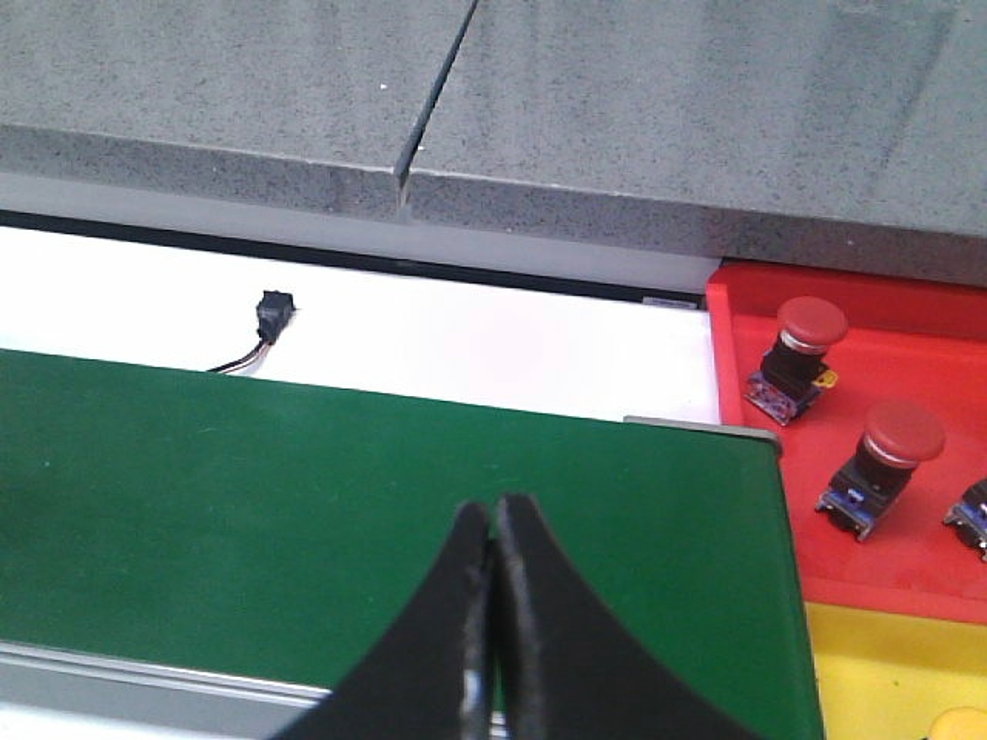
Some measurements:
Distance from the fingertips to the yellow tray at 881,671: 33 centimetres.
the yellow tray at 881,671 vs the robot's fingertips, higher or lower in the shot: Lower.
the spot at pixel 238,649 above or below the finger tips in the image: Below.
